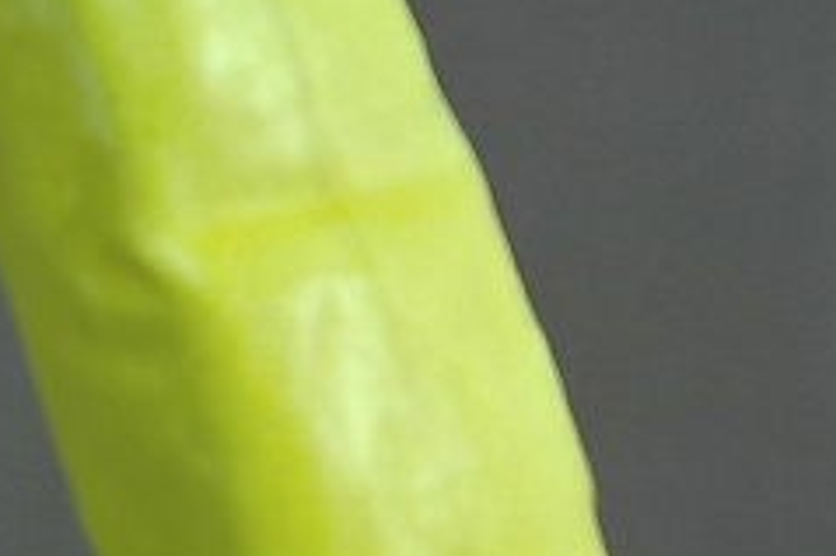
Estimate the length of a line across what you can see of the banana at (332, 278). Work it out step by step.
True size: about 3.8 cm
Endpoints: (32, 372), (496, 228)
Apparent size = sqrt((496 - 32)^2 + (372 - 228)^2) = 486 px
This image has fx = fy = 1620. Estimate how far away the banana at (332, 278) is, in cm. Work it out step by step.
Depth = focal length * true size / apparent size = 1620 * 3.8 / 486 = 12.7 cm
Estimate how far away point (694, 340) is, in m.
0.371
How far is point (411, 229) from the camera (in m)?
0.121
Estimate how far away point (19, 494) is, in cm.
41.3
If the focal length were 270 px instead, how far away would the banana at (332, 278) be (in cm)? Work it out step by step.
Depth = focal length * true size / apparent size = 270 * 3.8 / 486 = 2.1 cm
